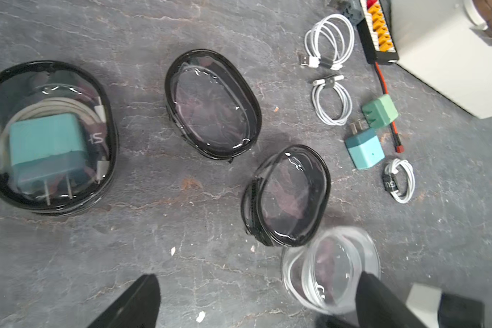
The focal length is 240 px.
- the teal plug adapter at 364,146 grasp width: 4.5 centimeters.
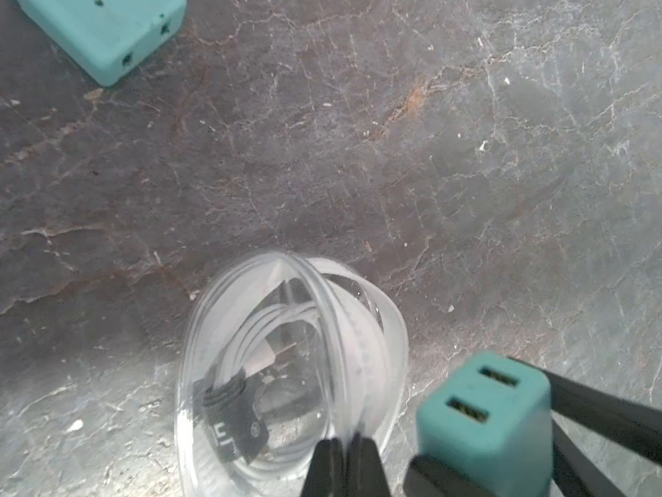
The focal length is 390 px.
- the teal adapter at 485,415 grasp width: 4.0 centimeters.
